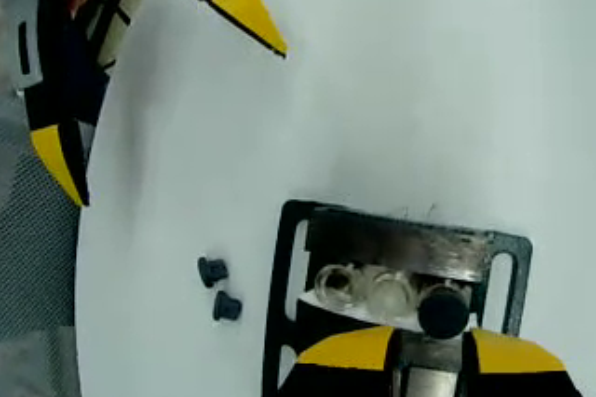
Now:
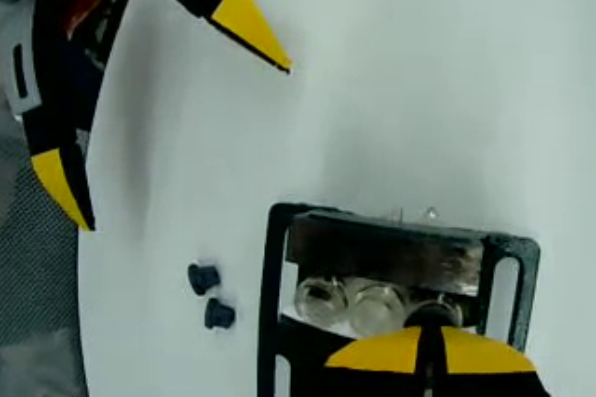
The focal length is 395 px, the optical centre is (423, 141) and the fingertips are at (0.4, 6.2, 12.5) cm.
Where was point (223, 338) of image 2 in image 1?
[229, 330]
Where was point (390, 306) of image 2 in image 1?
[403, 292]
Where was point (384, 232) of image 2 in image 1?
[394, 223]
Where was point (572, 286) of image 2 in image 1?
[561, 281]
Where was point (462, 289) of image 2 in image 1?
[467, 276]
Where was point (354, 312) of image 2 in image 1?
[371, 297]
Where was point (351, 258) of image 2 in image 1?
[368, 244]
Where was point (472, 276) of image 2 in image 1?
[475, 264]
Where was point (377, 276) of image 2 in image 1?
[389, 264]
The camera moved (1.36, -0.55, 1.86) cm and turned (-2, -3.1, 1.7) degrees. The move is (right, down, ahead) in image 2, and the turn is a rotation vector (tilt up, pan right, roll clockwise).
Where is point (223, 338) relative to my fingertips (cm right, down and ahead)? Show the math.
Same point in image 1: (229, 330)
Lens distortion: too large to triangulate
Depth by eye ~ 18.9 cm
Right of the camera ~ -11.7 cm
Down from the camera ~ 11.5 cm
Offset = (right, down, depth) - fingertips = (-11.7, 11.5, 18.9) - (0.4, 6.2, 12.5) = (-12.1, 5.3, 6.4) cm
Between the fingers? no
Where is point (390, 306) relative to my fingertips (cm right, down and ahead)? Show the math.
Same point in image 1: (403, 292)
Lens distortion: small
Corrected for the turn = (403, 292) rotated by (2, 3.1, -1.7) degrees = (429, 276)
Parallax in x = 429 - 390 = 39 px
Pixels from centre = 429 - 423 = 6 px
Depth = (focal length * move right - pixels from centre * move ahead) / parallax = (395 * 1.36 - 6 * 1.86) / 39 = (537.2 - 11.16) / 39 = 526.04 / 39 = 13.5 cm
Right of the camera ~ -1.2 cm
Down from the camera ~ 6.0 cm
Offset = (right, down, depth) - fingertips = (-1.2, 6.0, 13.5) - (0.4, 6.2, 12.5) = (-1.6, -0.2, 1.0) cm
Between the fingers? maybe
